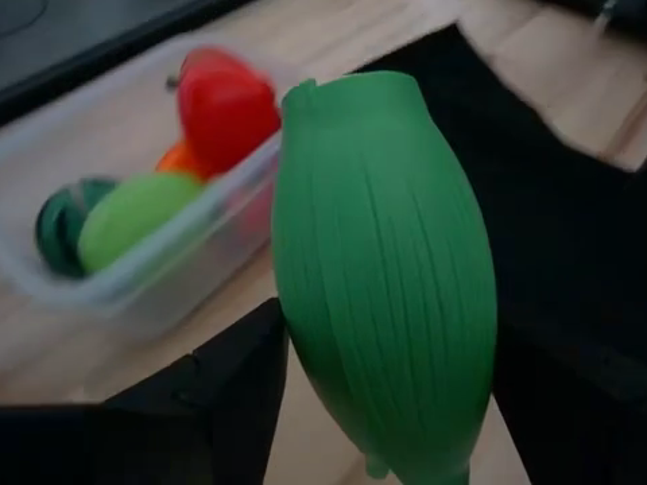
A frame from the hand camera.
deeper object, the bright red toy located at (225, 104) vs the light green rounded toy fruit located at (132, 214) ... The bright red toy.
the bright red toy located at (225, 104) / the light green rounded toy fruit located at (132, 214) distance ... 81 millimeters.
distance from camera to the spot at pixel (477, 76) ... 363 millimeters.
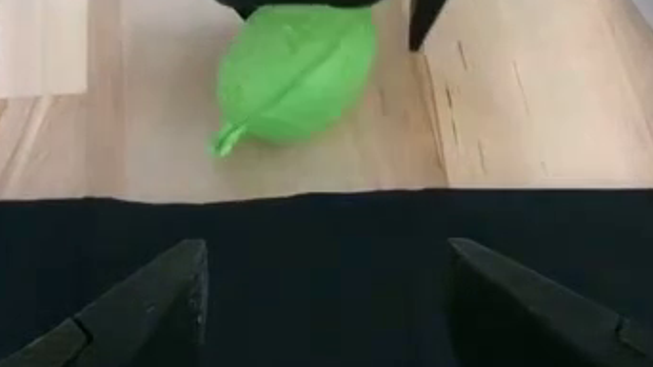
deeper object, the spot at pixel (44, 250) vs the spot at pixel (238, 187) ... The spot at pixel (238, 187).
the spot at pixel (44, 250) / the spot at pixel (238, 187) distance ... 73 millimeters.
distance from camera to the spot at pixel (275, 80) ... 209 millimeters.
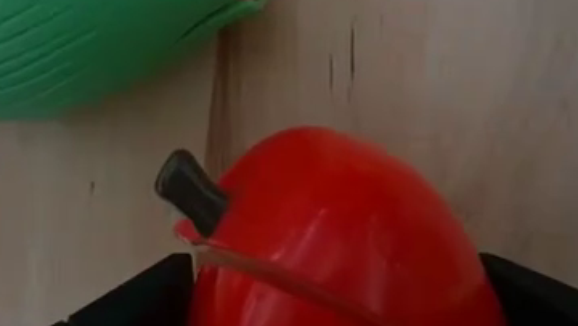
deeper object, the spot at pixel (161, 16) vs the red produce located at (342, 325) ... The spot at pixel (161, 16).
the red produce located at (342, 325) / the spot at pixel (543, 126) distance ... 65 millimeters.
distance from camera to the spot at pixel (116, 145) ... 127 millimeters.
